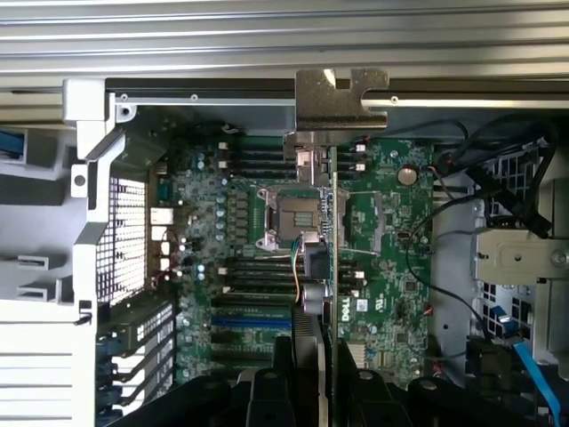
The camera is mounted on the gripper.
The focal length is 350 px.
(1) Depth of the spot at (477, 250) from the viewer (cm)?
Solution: The depth of the spot at (477, 250) is 30.3 centimetres.
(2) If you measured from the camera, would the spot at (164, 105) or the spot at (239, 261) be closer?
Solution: Looking at the spot at (164, 105) and the spot at (239, 261), what sits nearer the lens is the spot at (164, 105).
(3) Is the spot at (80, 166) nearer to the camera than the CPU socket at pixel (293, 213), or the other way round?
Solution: Measured from the camera, the closer of the CPU socket at pixel (293, 213) and the spot at (80, 166) is the spot at (80, 166).
